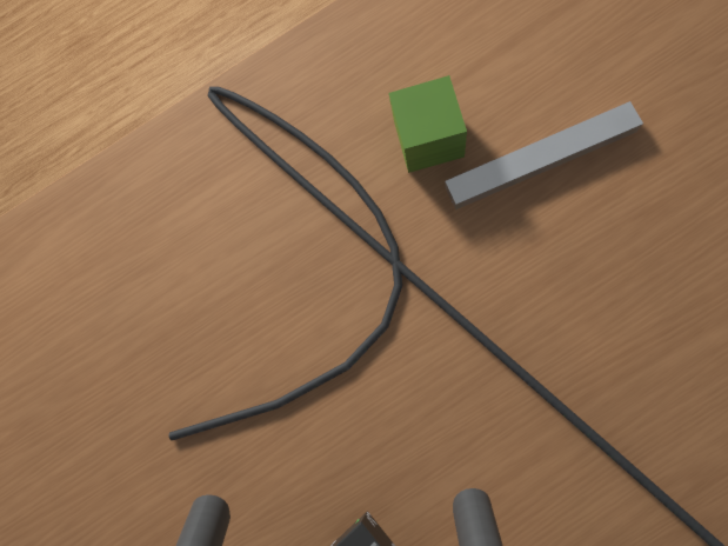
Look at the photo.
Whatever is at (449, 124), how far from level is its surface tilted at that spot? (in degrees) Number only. 0
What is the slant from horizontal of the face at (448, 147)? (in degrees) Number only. 90
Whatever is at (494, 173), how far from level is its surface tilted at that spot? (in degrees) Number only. 0
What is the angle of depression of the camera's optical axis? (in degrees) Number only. 76
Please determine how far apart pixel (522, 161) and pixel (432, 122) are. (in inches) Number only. 2
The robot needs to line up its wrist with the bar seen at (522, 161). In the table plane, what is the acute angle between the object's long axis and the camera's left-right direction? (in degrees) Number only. 22
